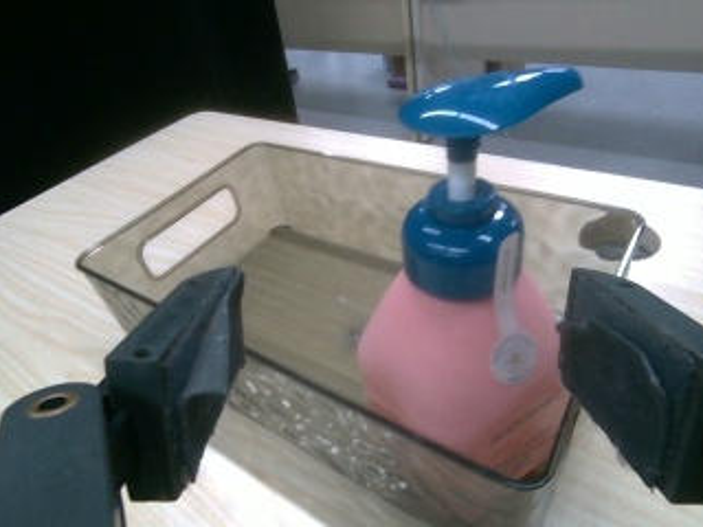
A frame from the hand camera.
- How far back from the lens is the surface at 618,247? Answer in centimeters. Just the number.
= 23.8
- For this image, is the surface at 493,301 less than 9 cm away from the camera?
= Nope
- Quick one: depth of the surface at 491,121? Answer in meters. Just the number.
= 0.120
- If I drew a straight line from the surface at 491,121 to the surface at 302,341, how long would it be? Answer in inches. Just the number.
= 8.1
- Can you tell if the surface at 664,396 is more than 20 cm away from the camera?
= Nope
